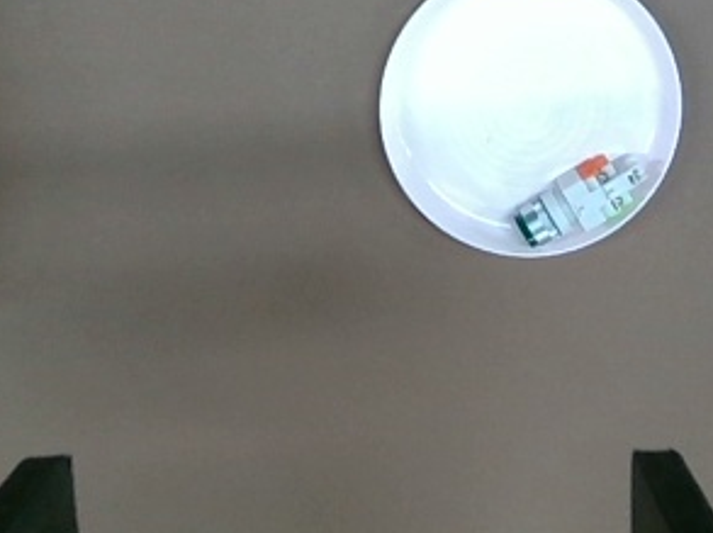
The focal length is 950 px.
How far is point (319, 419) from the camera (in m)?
0.628
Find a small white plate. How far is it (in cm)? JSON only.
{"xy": [534, 69], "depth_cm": 58.8}
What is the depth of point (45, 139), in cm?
60.8
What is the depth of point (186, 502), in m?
0.639
